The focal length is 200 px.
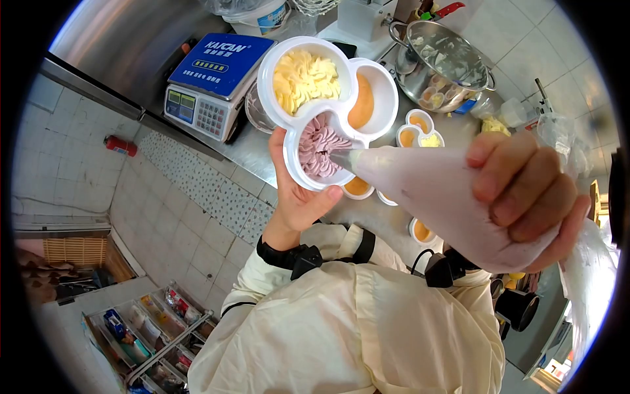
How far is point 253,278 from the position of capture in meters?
0.29

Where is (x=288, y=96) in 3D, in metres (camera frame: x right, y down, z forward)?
(-0.025, -0.087, 0.154)

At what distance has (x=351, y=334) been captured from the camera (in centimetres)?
16.8

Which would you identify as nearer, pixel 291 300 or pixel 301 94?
pixel 301 94

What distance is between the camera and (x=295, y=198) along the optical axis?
20.6 centimetres

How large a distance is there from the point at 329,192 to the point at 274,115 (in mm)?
86

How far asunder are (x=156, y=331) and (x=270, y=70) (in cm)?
129.9

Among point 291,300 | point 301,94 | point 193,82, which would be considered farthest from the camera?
point 193,82

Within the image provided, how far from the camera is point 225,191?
1290 millimetres

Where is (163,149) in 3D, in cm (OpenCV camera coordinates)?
(-131.9, -41.5, 130.3)

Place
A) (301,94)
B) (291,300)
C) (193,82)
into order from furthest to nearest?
(193,82), (291,300), (301,94)

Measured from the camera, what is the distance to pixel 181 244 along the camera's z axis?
125.5cm

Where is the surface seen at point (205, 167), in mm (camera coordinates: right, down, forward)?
(-825, -230, 1291)

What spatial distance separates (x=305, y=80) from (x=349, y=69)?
4.0 cm

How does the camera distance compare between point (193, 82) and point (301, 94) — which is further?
point (193, 82)

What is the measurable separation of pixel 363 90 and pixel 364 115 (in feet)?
0.10

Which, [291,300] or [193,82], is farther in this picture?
[193,82]

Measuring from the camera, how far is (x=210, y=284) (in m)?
1.25

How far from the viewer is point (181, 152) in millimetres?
1312

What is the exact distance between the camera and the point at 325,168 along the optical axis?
7.83 inches

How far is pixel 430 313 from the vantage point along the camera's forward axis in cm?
17.2

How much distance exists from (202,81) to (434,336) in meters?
0.70

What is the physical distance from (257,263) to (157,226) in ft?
5.14
